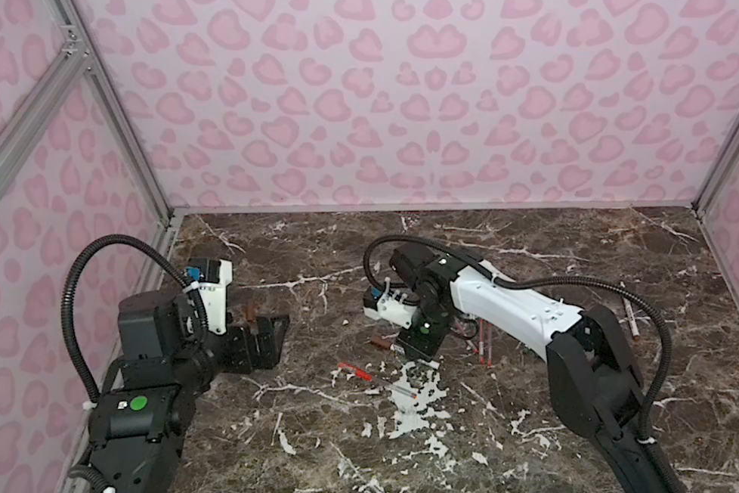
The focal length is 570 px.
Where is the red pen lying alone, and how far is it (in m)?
(344, 365), 0.985 m
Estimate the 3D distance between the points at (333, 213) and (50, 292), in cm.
54.5
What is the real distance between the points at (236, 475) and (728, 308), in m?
0.919
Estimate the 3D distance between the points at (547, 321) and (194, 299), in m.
0.404
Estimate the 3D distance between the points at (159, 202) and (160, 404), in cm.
79.8
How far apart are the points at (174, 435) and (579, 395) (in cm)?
41.4
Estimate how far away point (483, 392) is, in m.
0.956
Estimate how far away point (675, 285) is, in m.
1.099
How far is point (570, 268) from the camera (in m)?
1.123
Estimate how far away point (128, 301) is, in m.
0.600
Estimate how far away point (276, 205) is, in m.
1.266
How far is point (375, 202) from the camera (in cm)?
126.5
